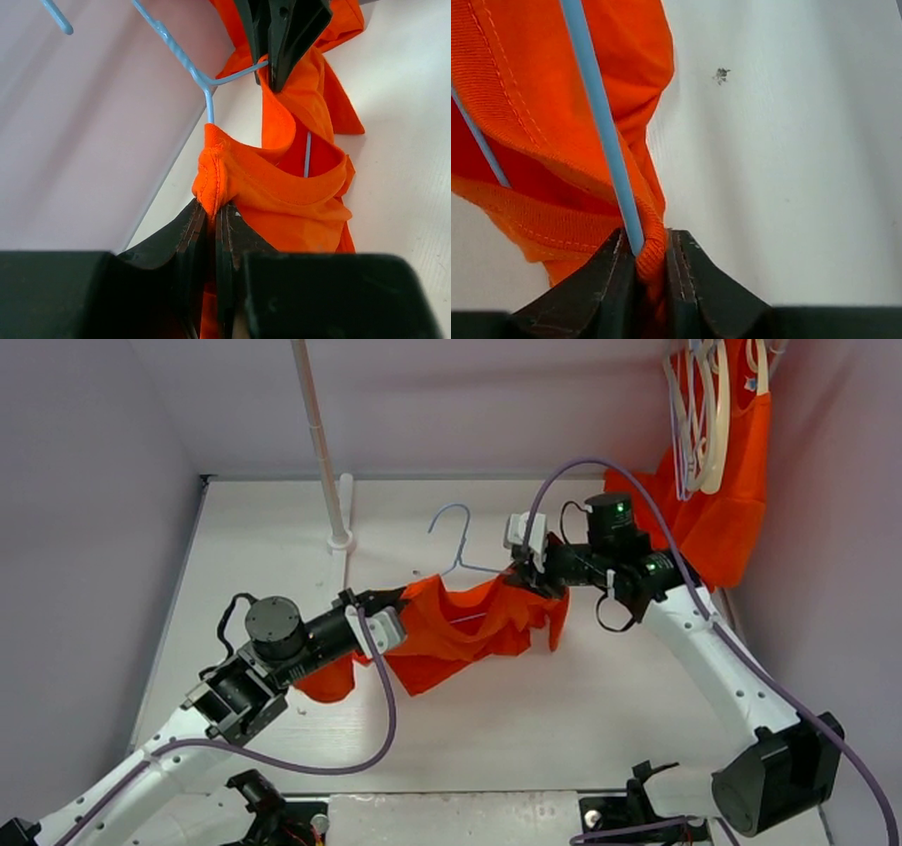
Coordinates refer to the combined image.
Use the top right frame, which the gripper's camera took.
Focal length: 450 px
Looking through the camera, the ribbed collar at x=483, y=29 is about 13 cm away.
Looking through the camera, the spot at x=754, y=23 is about 48 cm away.
Looking through the camera, the spot at x=482, y=299 is about 34 cm away.
Looking through the camera, the spot at x=681, y=284 is about 9 cm away.
Looking through the camera, the spot at x=825, y=29 is about 51 cm away.
